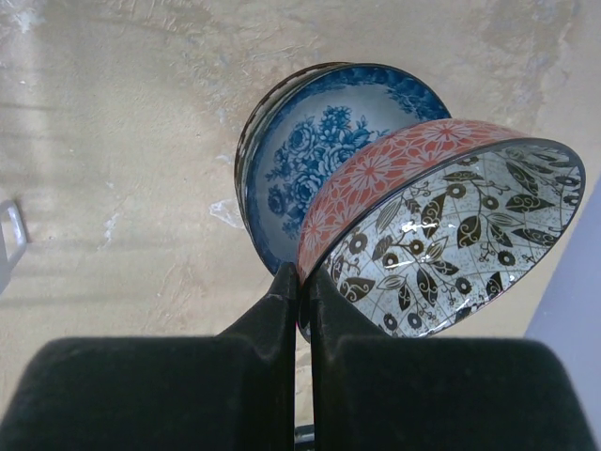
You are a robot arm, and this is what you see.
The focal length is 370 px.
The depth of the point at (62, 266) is 24.6 centimetres.
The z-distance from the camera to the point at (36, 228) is 23.1 centimetres.
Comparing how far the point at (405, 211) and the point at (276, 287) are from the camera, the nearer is the point at (276, 287).
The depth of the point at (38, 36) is 19.1 centimetres.
